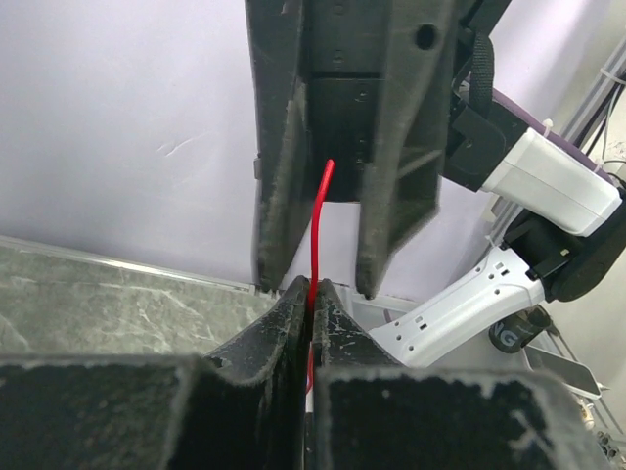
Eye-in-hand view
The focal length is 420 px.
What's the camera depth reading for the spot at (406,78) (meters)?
0.122 metres

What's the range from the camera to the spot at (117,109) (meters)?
0.595 metres

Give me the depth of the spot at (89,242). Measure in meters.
0.719 metres

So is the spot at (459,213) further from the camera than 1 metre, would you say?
no

